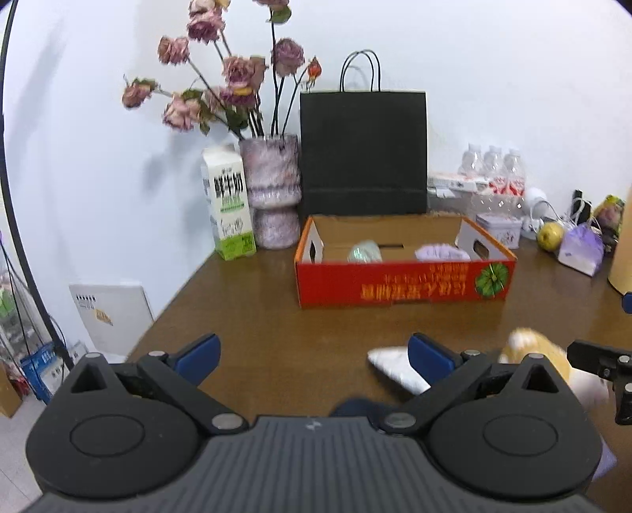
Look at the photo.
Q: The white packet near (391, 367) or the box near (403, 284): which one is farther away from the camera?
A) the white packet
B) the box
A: B
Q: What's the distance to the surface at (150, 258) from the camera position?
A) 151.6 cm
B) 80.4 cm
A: B
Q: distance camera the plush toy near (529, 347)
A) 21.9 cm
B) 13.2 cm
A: A
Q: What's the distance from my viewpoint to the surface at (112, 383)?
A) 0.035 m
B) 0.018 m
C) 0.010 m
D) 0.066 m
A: D
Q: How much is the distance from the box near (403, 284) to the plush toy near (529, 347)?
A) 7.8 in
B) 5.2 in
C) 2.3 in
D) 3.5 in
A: A
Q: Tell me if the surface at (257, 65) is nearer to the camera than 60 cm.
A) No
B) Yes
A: B
